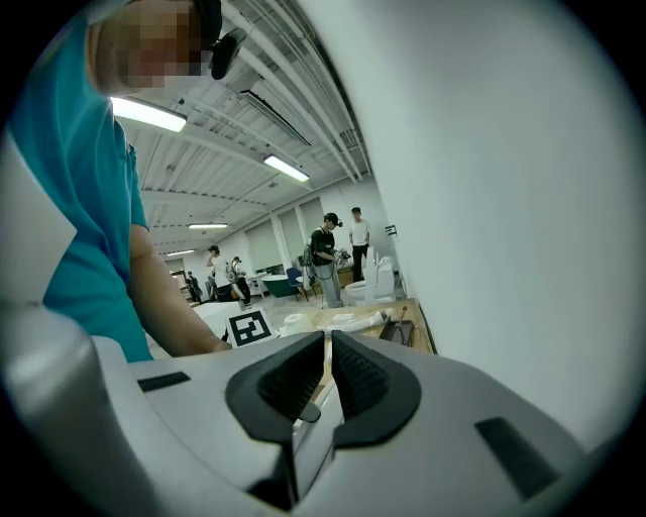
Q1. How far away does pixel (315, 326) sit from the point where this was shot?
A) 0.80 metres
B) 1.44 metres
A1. A) 0.80 metres

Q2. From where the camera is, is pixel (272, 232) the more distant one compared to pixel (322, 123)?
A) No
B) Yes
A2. B) Yes

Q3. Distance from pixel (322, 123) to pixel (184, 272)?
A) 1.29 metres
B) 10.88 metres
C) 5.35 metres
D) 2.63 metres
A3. C) 5.35 metres

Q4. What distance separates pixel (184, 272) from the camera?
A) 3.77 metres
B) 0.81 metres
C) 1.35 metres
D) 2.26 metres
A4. A) 3.77 metres

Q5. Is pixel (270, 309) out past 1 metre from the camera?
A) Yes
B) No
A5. A) Yes

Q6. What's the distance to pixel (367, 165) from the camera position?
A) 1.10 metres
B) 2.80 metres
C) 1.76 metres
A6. B) 2.80 metres

